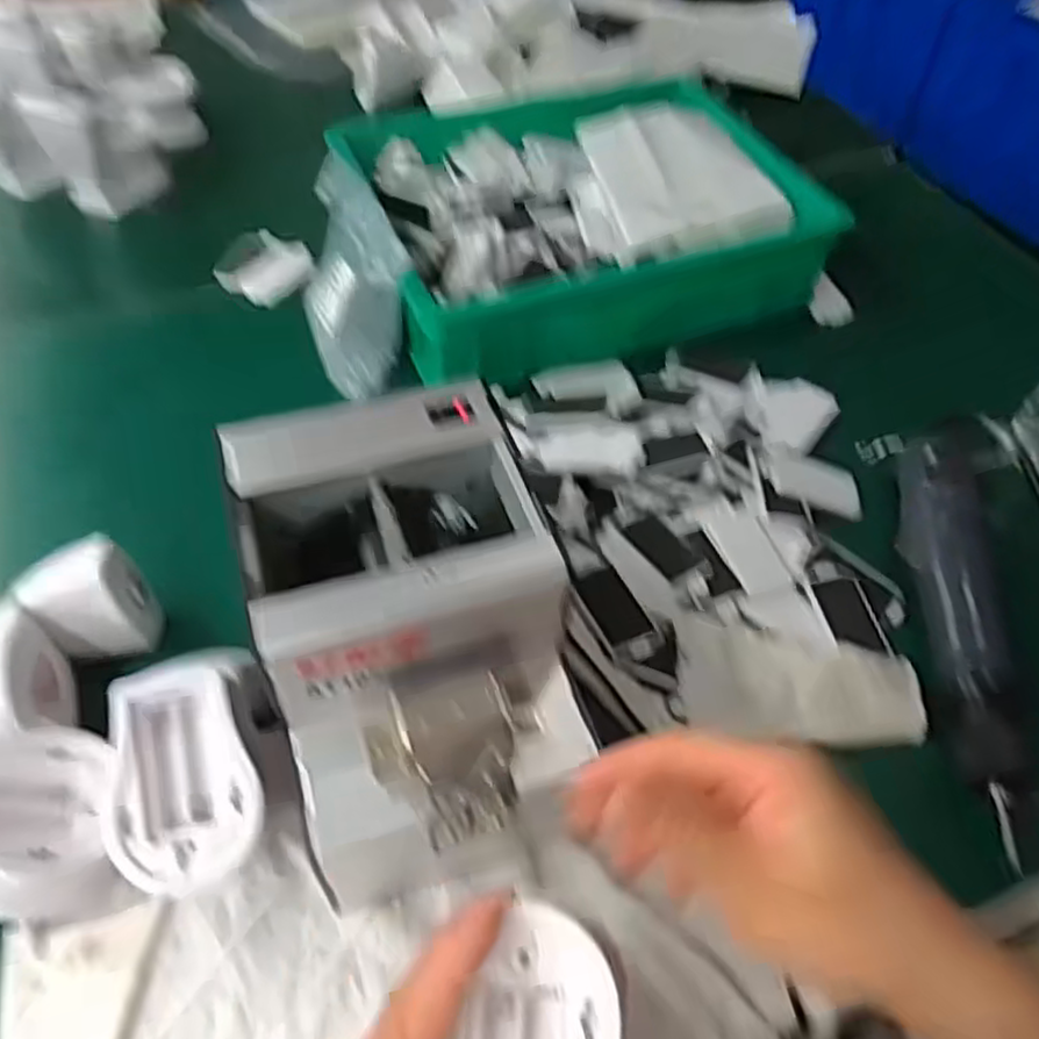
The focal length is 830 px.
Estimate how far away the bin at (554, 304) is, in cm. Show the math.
Endpoints: (326, 267), (843, 203)
Physical size ≈ 41.8 cm
Size in pixels = sqrt((843 - 326)^2 + (267 - 203)^2) = 521 px
Distance = focal length * physical size / size in pixels = 830 * 41.8 / 521 = 66.6 cm
